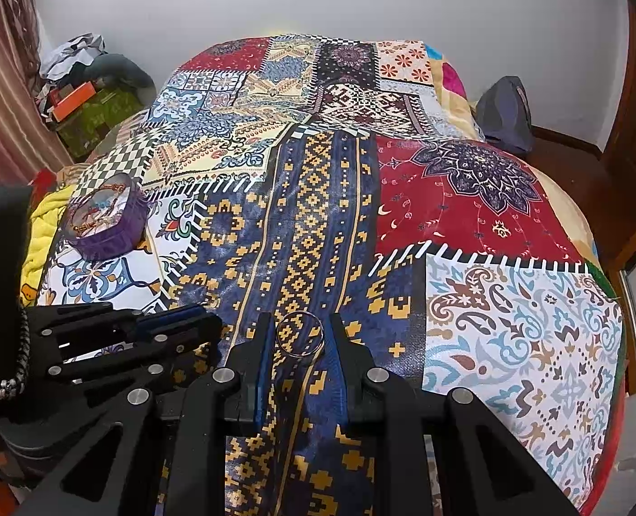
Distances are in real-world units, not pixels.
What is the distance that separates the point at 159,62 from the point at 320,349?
183.8cm

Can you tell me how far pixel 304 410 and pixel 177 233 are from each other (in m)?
0.195

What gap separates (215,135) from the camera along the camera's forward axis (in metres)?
0.271

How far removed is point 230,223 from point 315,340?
128 mm

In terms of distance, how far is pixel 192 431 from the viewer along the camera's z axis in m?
0.051

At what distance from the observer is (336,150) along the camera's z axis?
0.226 m

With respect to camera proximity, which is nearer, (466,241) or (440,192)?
(466,241)

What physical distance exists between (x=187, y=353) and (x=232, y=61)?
27.93 inches

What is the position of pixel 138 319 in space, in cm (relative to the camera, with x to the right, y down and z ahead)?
(-10.5, 3.7, 13.8)

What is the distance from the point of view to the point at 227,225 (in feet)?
0.729

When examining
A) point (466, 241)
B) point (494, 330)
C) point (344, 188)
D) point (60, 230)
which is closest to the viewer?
point (494, 330)

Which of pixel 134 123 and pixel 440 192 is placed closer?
pixel 440 192

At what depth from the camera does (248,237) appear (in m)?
0.216

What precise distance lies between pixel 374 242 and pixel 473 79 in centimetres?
152.3

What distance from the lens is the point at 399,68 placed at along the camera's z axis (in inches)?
20.28

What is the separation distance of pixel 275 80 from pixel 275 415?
63.0 centimetres

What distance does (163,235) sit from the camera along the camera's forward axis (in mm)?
231

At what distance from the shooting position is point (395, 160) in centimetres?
21.9

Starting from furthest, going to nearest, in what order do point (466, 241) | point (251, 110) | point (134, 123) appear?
point (134, 123) > point (251, 110) > point (466, 241)

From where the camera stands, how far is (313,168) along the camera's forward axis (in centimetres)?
22.2

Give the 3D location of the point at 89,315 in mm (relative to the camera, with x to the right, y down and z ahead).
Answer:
(-141, 37, 128)

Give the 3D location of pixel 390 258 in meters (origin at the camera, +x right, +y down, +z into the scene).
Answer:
(0.041, 0.000, 0.153)

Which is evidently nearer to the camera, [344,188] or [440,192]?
[440,192]
